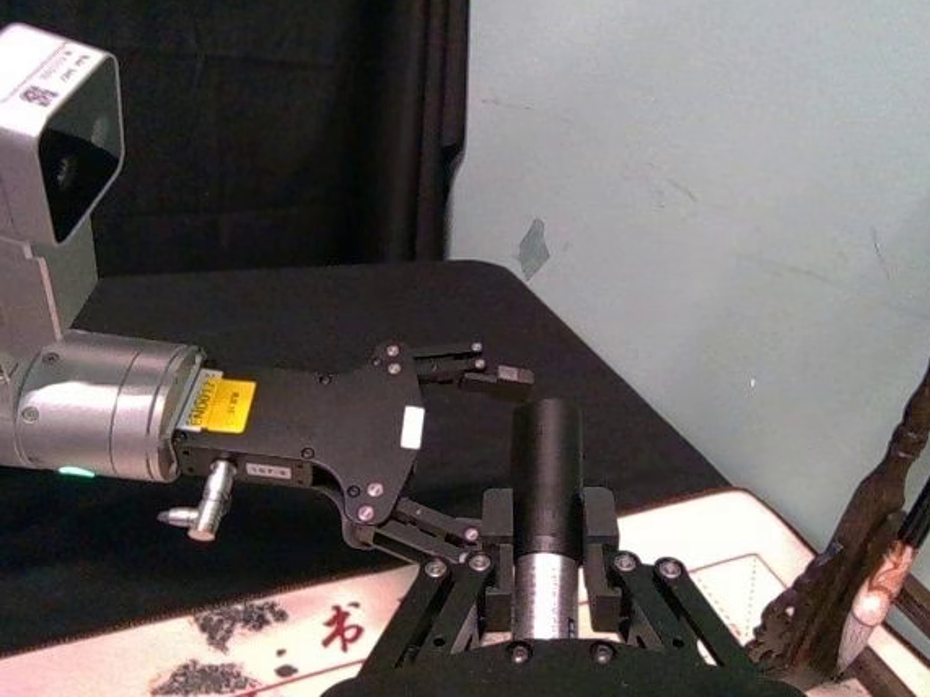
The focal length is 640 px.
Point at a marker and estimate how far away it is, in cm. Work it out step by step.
Pixel: (549, 479)
Edge pixels: (514, 519), (583, 519)
Apparent span = 583 - 514 = 69 px
Physical span ≈ 1.7 cm
Distance = focal length × physical span / apparent span = 640 × 1.7 / 69 = 15.8 cm
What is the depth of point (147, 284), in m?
0.638
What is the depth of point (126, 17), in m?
0.665
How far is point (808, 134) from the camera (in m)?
0.409
